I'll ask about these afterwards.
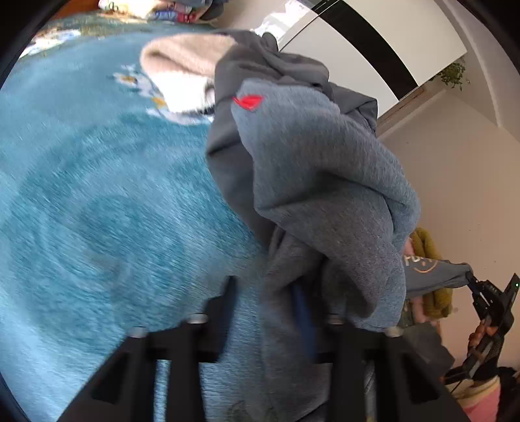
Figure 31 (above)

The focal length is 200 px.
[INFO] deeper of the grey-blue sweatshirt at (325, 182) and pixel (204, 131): Pixel (204, 131).
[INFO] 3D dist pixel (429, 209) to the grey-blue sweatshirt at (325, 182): 249.4 cm.
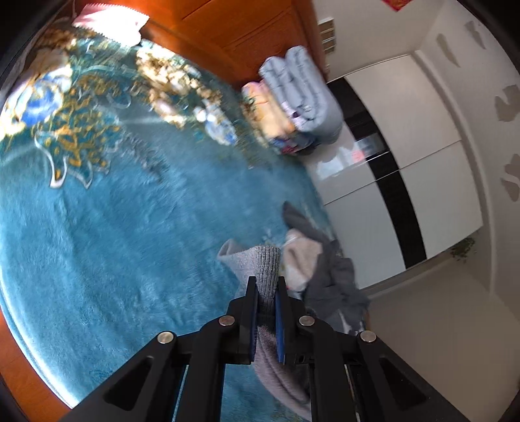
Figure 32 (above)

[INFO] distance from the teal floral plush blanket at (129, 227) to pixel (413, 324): 331.3 cm.
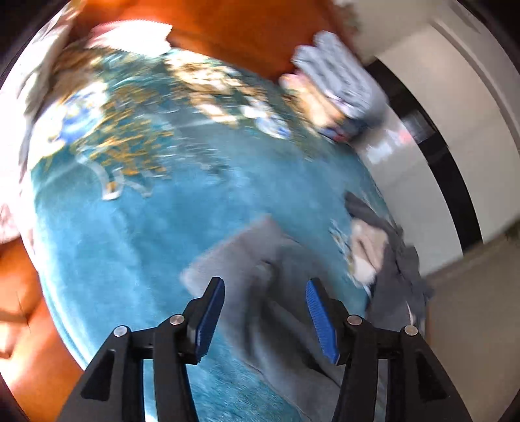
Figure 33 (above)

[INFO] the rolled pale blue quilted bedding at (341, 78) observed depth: 66.3 cm.
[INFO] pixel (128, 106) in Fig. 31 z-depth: 14.8 cm.
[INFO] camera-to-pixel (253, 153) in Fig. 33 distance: 38.1 cm.
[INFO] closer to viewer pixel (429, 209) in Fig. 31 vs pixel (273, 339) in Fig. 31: Pixel (273, 339) in Fig. 31.
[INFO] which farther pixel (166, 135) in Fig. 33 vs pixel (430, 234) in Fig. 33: Pixel (430, 234) in Fig. 33.
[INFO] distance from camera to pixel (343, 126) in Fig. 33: 94.1 cm.
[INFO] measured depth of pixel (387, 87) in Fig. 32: 131.9 cm.
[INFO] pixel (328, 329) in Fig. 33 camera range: 7.2 cm.
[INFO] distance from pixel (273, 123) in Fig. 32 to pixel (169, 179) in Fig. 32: 79.7 cm.
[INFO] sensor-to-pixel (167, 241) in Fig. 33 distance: 18.4 cm.
